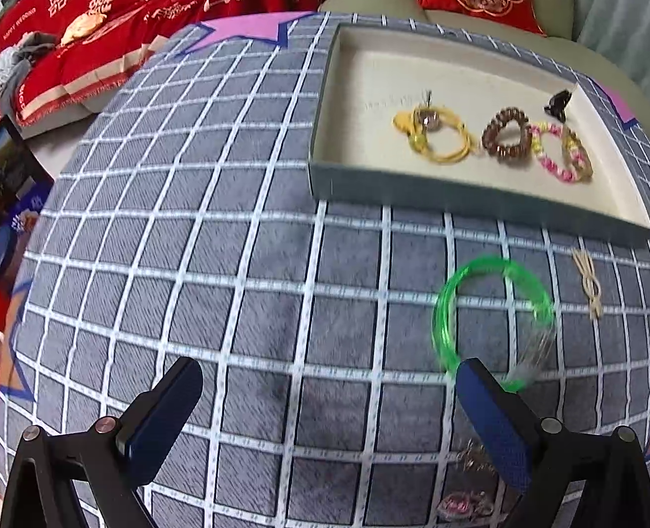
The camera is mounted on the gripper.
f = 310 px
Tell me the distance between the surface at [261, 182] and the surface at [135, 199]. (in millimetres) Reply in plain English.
It comes to 101mm.
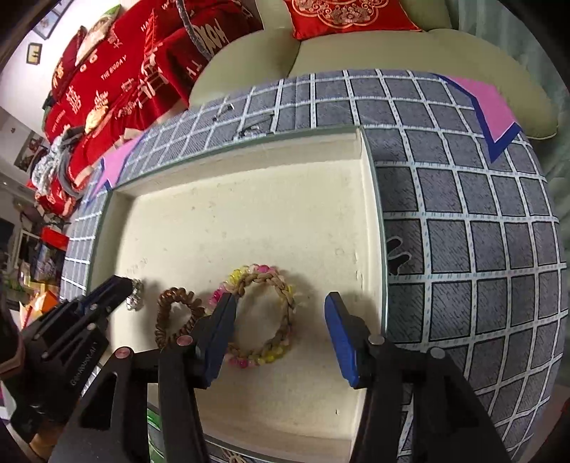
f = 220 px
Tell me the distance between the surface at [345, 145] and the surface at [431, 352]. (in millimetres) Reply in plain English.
It comes to 136mm.
